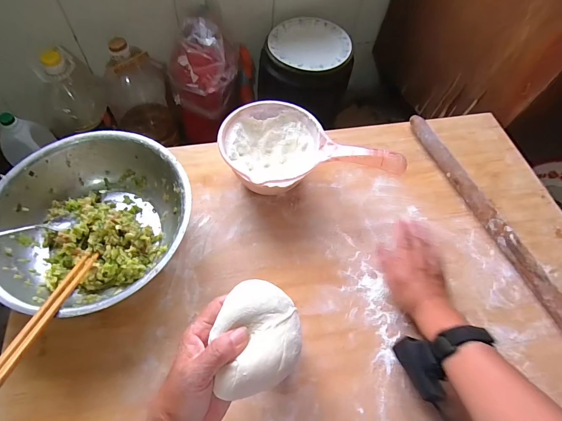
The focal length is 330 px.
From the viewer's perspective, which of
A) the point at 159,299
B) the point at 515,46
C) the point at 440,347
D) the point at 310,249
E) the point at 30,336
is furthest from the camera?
the point at 515,46

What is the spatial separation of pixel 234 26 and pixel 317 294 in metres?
0.71

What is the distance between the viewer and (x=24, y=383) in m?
0.38

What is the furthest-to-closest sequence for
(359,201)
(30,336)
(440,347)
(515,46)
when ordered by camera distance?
(515,46)
(359,201)
(440,347)
(30,336)

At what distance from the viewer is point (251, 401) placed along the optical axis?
0.40 m

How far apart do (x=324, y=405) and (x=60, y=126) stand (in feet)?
2.83

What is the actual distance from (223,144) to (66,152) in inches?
9.58

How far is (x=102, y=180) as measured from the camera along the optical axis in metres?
0.52

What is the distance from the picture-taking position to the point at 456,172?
1.902ft

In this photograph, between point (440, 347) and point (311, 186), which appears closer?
point (440, 347)

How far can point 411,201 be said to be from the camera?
1.849 feet

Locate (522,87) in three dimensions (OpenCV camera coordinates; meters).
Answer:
(0.427, -0.221, 0.640)

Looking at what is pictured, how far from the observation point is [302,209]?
0.54 m

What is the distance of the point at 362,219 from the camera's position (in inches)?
21.51

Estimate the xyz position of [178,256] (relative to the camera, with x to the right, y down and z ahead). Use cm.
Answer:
(-15.5, 6.9, 48.3)

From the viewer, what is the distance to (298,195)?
1.819 feet

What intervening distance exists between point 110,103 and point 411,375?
0.81 meters

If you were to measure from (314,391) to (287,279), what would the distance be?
0.14 meters

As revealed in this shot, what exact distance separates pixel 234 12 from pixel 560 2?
62.2 cm

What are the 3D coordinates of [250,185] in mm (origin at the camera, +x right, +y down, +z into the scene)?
(-53, -43, 552)

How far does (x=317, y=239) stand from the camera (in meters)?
0.52

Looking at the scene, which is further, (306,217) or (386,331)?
(306,217)

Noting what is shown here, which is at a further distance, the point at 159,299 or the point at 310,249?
the point at 310,249
